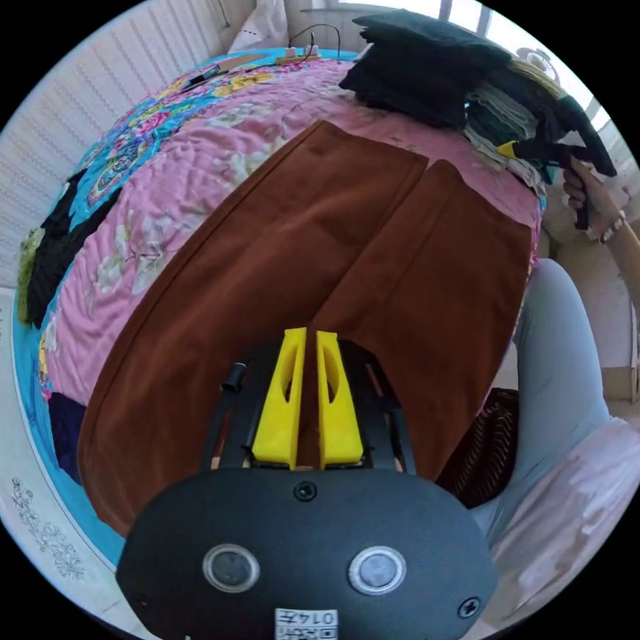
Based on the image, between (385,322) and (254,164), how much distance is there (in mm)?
352

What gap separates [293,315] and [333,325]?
0.152ft

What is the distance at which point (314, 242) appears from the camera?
250 mm

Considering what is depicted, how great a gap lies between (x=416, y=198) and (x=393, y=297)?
6.79 inches

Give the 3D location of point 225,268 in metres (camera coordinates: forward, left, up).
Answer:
(0.256, 0.127, 0.071)

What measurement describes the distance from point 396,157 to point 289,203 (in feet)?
0.702

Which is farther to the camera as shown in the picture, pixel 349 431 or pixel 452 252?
pixel 452 252

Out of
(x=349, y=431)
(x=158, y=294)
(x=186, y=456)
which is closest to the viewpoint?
(x=349, y=431)

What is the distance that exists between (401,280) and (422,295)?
0.105 ft

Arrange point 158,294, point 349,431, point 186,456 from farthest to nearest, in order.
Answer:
1. point 158,294
2. point 186,456
3. point 349,431

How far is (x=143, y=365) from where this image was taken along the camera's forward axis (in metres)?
0.220

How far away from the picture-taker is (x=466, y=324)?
230 millimetres

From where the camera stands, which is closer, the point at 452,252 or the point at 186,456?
the point at 186,456

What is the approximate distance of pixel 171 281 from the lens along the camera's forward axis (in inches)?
10.02

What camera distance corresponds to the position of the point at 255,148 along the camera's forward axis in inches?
12.11

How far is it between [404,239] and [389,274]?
2.31 inches

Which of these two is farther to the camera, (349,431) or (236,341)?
(236,341)

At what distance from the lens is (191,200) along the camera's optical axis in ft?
0.970

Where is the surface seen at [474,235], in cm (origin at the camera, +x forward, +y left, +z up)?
(25.2, -23.8, 13.2)

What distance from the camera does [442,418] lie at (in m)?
0.207

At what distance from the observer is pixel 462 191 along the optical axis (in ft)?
0.885

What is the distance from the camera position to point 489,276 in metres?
0.239

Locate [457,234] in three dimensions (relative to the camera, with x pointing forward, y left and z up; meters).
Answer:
(0.254, -0.205, 0.129)
